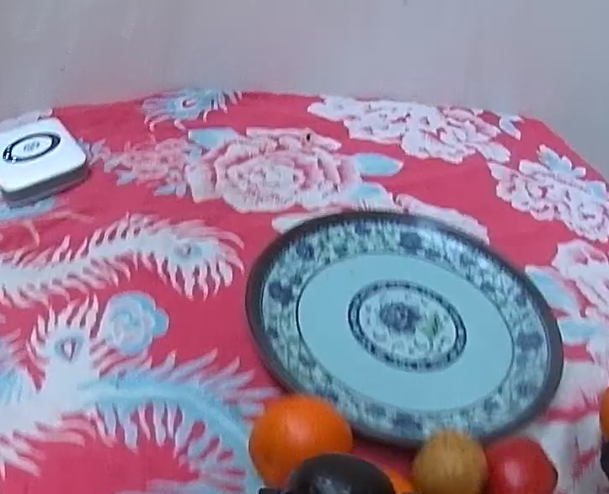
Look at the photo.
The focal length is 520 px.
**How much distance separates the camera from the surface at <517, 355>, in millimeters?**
223

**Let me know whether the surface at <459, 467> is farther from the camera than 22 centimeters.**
no

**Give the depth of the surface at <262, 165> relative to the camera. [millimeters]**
338

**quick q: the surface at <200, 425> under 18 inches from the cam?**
yes

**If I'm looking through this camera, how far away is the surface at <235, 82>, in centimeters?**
42.9

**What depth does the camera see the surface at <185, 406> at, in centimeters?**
19.0

